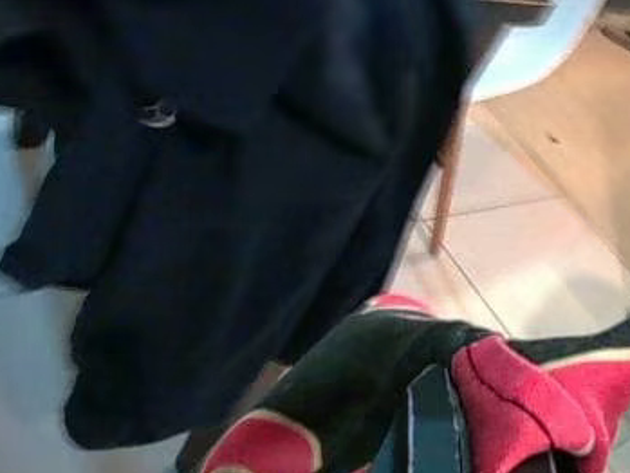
**Question:** Camera-to-red cloth located at (538, 387) range? (in centimetres) Just the number.
**Answer:** 8.3

**Question:** Camera-to-pixel (148, 123) range? (in centimetres) Just the number.
**Answer:** 32.5

**Question:** Camera-to-pixel (390, 127) range? (in centimetres) Just the number.
**Answer:** 34.4

